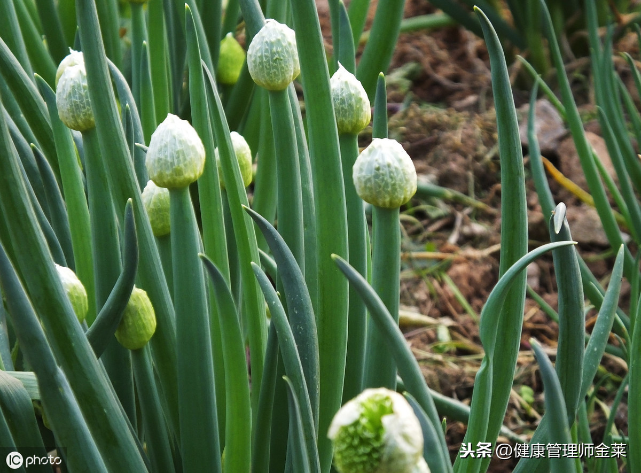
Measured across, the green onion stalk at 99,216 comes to 1.4 centimetres.
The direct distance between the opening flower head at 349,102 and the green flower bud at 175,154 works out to 11.8 centimetres.
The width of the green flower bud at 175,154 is 3.1 centimetres.
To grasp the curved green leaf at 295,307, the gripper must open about 1.3 centimetres.
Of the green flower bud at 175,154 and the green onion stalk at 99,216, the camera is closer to the green flower bud.
